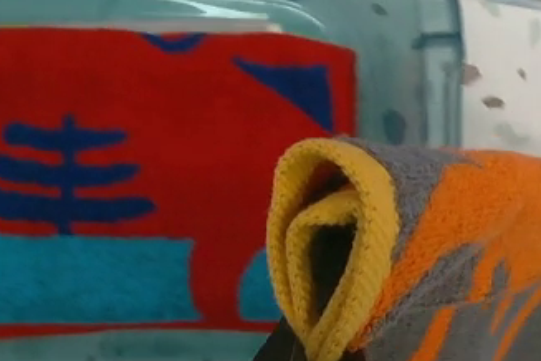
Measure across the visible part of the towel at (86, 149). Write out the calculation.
Actual span ≈ 13.1 cm
Opposite edges: (86, 28), (86, 330)
Apparent span = 330 - 28 = 302 px
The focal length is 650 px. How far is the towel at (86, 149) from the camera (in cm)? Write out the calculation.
Depth = focal length · actual span / apparent span = 650 · 13.1 / 302 = 28.2 cm
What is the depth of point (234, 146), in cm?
28.0
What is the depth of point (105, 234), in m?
0.274
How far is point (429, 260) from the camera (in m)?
0.136
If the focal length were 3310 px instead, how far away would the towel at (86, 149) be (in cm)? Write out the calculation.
Depth = focal length · actual span / apparent span = 3310 · 13.1 / 302 = 143.6 cm
